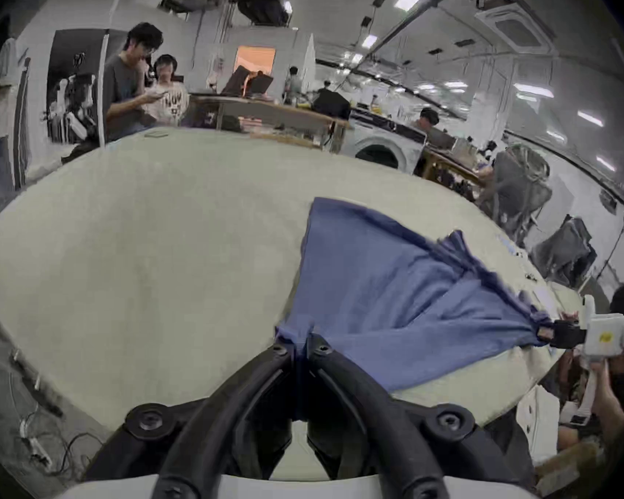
Depth difference? the spot at 350,144 vs. the spot at 251,239. [inches] Just the number. 41.4
camera to the spot at 428,129 distance pls
[inches] Just the number. 58.4
What is the distance between the camera and the spot at 159,228? [inches] Just the number. 9.1
How much further from the camera does the spot at 342,150 appear to be than the spot at 152,190? [inches] Just the number. 41.5
